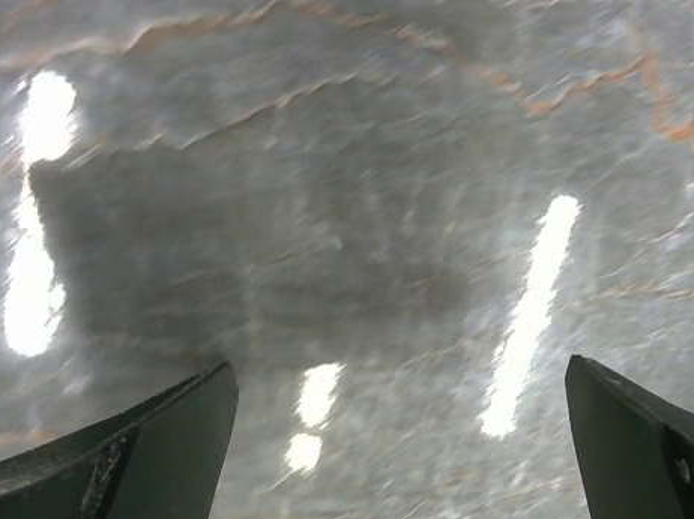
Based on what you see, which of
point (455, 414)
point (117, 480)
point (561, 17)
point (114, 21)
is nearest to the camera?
point (117, 480)

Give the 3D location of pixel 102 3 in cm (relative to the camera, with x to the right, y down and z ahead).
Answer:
(-4.9, -5.2, 12.7)

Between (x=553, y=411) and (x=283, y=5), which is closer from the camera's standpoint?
(x=283, y=5)

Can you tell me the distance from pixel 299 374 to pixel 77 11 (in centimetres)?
9.6

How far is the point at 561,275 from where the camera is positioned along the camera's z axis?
171 mm

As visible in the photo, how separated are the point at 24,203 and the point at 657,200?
0.550 ft

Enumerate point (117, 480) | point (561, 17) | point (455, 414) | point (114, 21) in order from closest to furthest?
point (117, 480) → point (114, 21) → point (561, 17) → point (455, 414)

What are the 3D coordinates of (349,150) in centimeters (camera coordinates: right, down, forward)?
(0.1, -2.6, 14.7)

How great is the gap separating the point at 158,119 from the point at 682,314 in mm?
169

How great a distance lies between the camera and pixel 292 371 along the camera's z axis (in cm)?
15.8

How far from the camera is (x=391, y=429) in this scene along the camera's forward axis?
17.1 cm

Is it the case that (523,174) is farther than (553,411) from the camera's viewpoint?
No

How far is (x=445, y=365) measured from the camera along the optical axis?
0.169 m

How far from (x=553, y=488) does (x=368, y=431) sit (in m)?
0.075

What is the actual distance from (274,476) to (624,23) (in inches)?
6.19

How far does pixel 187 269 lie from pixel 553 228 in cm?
10.1

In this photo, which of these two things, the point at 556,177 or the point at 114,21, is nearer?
the point at 114,21

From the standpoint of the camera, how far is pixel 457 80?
5.84 inches

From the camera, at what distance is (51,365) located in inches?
5.63

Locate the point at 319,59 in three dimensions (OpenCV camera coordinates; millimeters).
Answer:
(-6, -46, 140)

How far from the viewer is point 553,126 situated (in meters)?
0.158

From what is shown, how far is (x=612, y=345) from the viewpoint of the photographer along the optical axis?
18.3 centimetres

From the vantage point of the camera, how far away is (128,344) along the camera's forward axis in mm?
146
